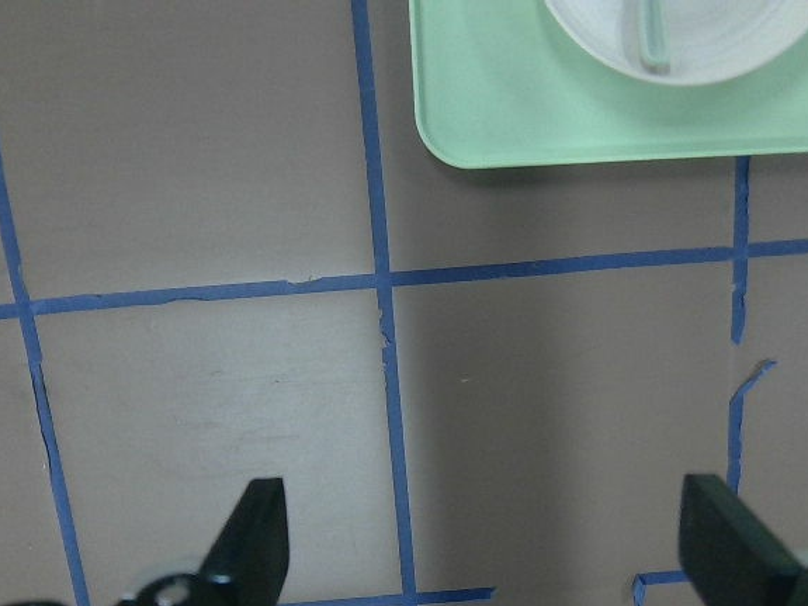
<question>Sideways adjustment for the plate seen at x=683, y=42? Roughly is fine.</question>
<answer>right by 0.14 m</answer>
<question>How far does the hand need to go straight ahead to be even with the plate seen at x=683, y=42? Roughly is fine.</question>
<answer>0.29 m</answer>
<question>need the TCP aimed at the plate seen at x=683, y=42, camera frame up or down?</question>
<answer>up</answer>
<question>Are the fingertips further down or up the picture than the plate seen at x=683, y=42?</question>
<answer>down</answer>
